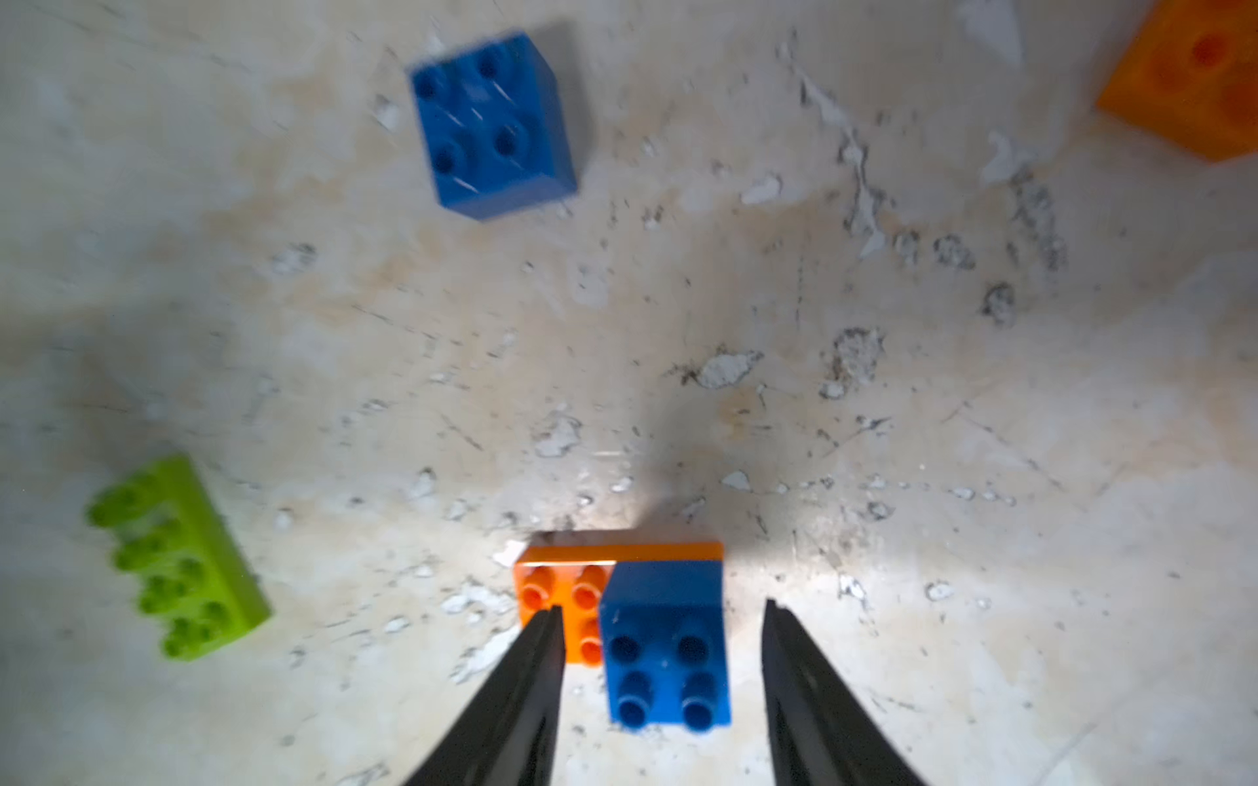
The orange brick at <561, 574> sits 0.128 m from the camera.
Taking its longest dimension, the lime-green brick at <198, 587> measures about 0.062 m.
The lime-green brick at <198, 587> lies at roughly 0.151 m from the camera.
